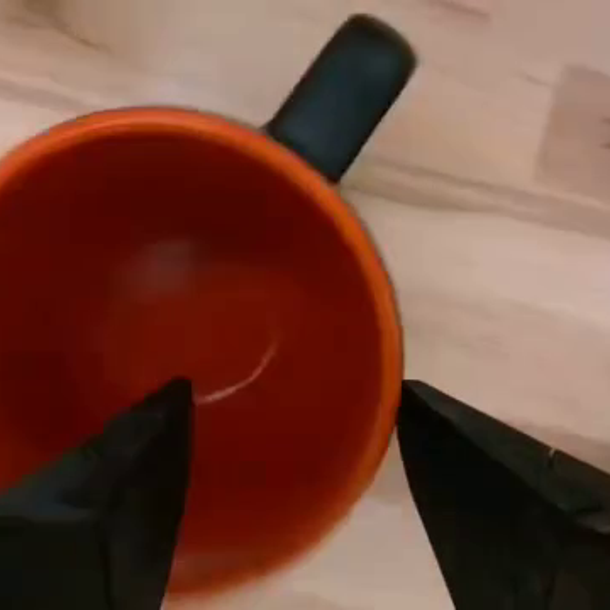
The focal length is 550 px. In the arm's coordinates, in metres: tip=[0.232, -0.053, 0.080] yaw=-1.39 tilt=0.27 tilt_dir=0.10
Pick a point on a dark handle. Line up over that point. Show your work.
Dark handle: pixel (344, 77)
Where the gripper would land: (269, 338)
Offset right in the picture ≈ 0.016 m
Offset up in the picture ≈ 0.074 m
Picture right, in the arm's axes = (cos(yaw), sin(yaw)) = (cos(-1.39), sin(-1.39)) = (0.180, -0.984)
Picture up, in the arm's axes = (-sin(yaw), cos(yaw)) = (0.984, 0.180)
Move = offset right × picture right + offset up × picture up = 0.016 × (0.180, -0.984) + 0.074 × (0.984, 0.180) = (0.076, -0.002) m
Target = tip + move = (0.232, -0.053) + (0.076, -0.002) = (0.308, -0.055) m
Distance to move = √(0.076² + (-0.002)²) = 0.076 m
Lined up to begin with (within 0.02 m)? 0.076 ≥ 0.02, so no
